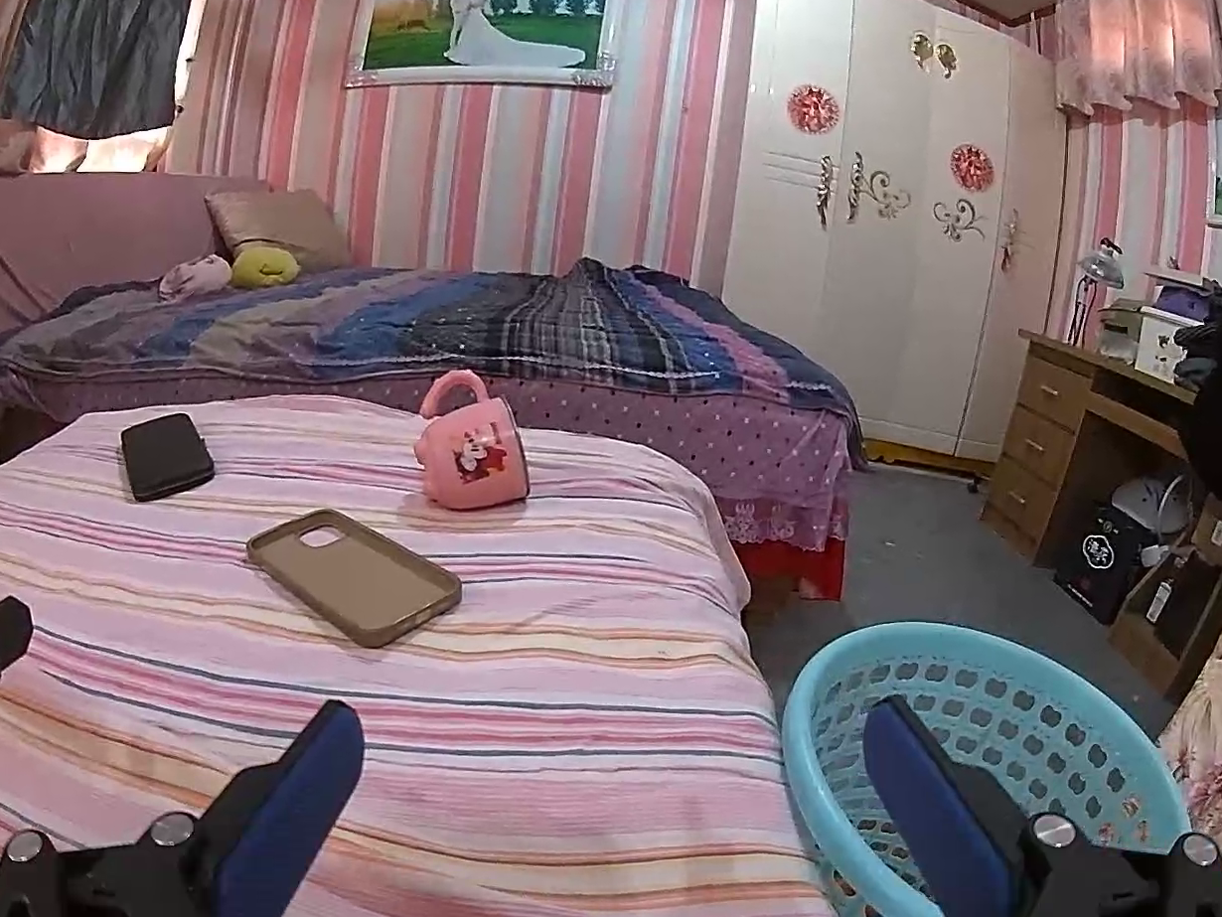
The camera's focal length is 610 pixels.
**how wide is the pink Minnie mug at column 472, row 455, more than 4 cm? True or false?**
True

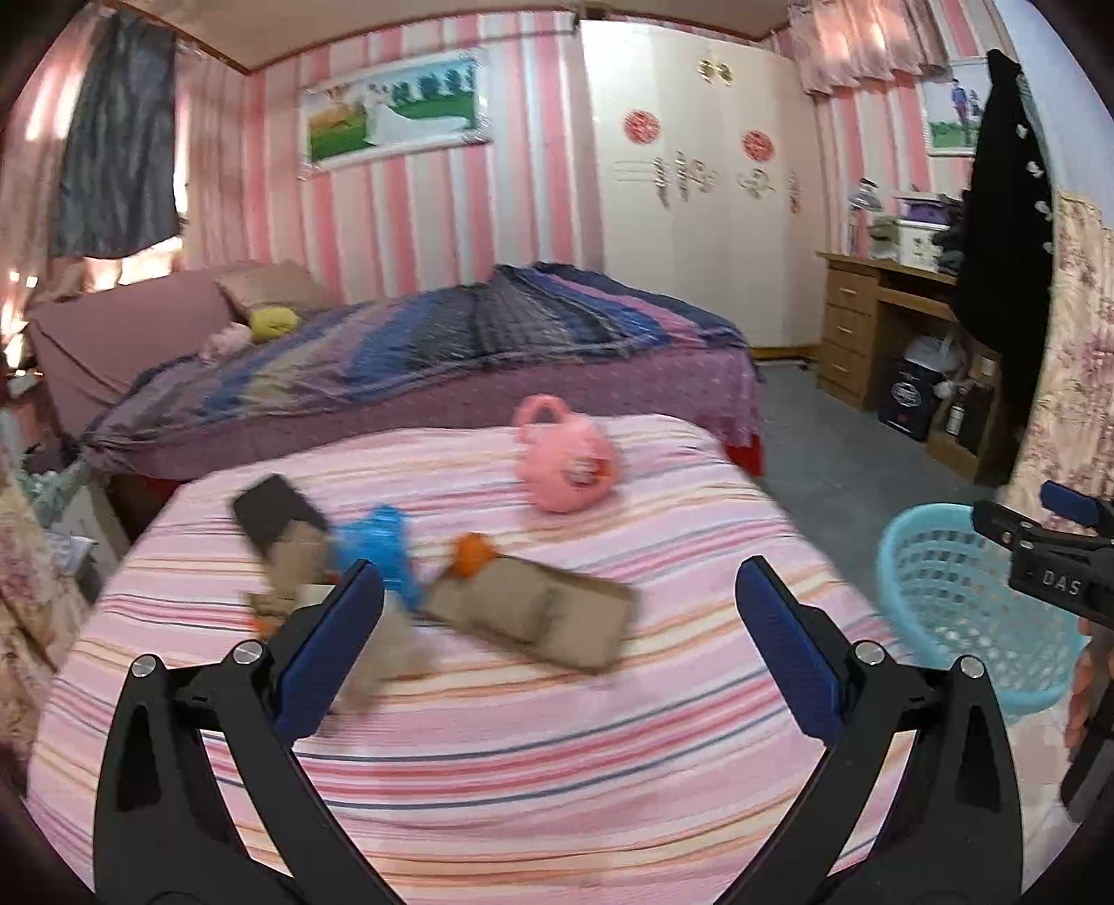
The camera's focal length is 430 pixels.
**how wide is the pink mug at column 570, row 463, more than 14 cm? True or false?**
False

